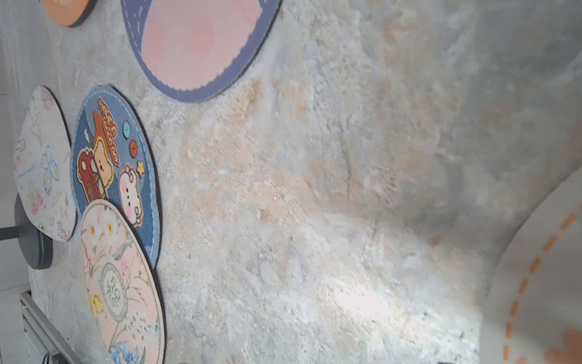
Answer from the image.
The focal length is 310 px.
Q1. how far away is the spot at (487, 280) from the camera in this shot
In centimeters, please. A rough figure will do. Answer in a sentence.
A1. In camera coordinates, the spot at (487, 280) has a depth of 11 cm.

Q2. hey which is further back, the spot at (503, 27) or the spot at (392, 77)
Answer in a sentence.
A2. From the camera's viewpoint, the farther of the spot at (503, 27) and the spot at (392, 77) is the spot at (392, 77).

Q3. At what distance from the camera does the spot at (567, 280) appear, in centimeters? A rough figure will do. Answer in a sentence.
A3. The z-distance from the camera to the spot at (567, 280) is 9 cm.

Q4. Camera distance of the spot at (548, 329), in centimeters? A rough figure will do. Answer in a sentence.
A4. The camera sees the spot at (548, 329) at a depth of 9 cm.

